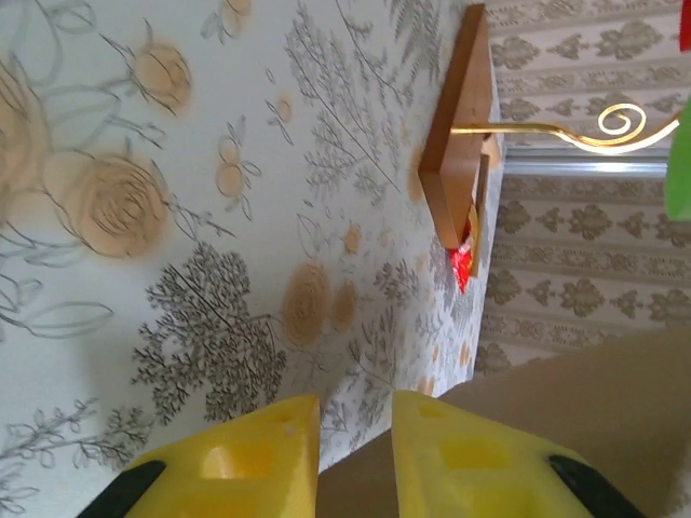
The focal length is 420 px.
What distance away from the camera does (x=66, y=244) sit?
0.327 feet

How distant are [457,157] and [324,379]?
0.777 feet

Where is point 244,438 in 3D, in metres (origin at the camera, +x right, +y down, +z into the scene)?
(-0.018, 0.031, 0.072)

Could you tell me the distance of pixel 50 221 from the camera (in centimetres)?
9.6

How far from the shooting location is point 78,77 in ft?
0.321

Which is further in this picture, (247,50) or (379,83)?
(379,83)

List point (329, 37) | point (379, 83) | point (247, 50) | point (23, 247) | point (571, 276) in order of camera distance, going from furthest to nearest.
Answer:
1. point (571, 276)
2. point (379, 83)
3. point (329, 37)
4. point (247, 50)
5. point (23, 247)

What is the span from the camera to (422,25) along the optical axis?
306mm

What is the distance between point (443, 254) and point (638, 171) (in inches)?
20.92

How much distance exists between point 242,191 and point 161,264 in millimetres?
42

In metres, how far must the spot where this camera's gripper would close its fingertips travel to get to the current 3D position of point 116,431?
0.073

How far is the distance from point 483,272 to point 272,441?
26.43 inches

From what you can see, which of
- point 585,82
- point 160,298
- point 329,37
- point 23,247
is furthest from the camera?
point 585,82

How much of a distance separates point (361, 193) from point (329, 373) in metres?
0.104

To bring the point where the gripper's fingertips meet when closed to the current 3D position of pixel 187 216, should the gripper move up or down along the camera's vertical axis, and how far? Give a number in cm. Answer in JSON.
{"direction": "up", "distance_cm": 4.8}

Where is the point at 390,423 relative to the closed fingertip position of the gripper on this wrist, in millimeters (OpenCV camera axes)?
(32, 99, 247)

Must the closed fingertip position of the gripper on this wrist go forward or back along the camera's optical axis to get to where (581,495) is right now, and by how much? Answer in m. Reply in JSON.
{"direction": "back", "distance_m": 0.039}

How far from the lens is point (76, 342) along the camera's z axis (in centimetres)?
10.4

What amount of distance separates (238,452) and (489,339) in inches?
29.96

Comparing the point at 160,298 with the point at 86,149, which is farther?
the point at 160,298

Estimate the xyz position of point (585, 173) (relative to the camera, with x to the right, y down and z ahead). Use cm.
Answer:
(44.3, -16.2, 78.2)

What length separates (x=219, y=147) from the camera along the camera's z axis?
141 mm

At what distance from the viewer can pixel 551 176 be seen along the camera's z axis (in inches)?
32.02

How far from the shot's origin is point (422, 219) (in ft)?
1.181

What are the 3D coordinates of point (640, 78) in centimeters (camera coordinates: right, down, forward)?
(40.2, -25.0, 57.4)

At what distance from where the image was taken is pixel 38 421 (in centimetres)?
9.8

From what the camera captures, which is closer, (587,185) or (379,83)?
(379,83)
